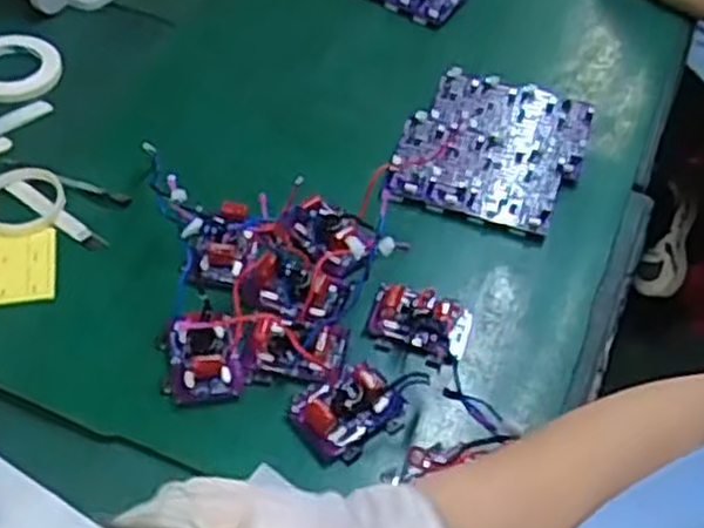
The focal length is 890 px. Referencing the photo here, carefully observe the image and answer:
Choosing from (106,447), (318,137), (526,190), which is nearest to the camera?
(106,447)

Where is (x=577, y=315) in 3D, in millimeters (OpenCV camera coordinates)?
(237, 53, 947)

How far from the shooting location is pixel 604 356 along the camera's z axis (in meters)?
0.931

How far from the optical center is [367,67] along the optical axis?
1.251 metres

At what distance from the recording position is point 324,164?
1172 millimetres

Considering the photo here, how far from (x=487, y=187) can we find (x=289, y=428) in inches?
15.08

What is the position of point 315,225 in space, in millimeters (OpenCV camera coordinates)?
(-41, -41, 953)

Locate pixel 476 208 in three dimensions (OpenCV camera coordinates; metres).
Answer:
(0.141, -0.064, 1.016)

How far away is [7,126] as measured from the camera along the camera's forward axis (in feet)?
3.415

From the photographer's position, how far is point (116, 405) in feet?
2.646

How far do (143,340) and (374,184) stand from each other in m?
0.323

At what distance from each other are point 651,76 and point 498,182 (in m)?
0.375

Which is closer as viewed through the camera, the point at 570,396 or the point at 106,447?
the point at 106,447

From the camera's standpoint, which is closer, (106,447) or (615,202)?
(106,447)

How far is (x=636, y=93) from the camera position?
1.209 meters

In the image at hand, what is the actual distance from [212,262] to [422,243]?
0.741 ft

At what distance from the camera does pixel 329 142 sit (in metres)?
1.172

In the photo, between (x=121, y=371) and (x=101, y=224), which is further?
(x=101, y=224)

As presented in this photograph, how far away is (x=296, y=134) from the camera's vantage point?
1159 mm

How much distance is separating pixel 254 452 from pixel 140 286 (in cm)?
21.7

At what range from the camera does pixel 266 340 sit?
0.854 metres

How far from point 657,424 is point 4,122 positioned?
0.880m

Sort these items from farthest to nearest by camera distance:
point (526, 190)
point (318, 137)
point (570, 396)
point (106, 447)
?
point (318, 137), point (526, 190), point (570, 396), point (106, 447)
